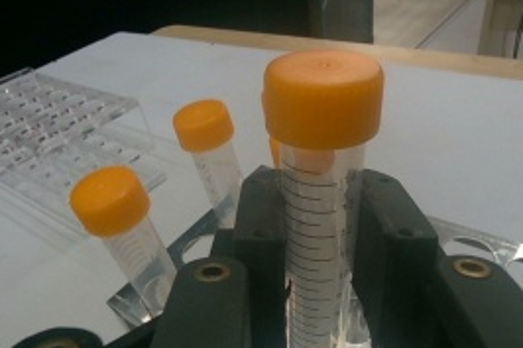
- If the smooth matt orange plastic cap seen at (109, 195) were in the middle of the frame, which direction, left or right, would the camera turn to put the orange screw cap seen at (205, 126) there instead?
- right
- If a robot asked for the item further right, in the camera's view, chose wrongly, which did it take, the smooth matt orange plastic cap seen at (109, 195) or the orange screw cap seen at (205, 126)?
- the smooth matt orange plastic cap
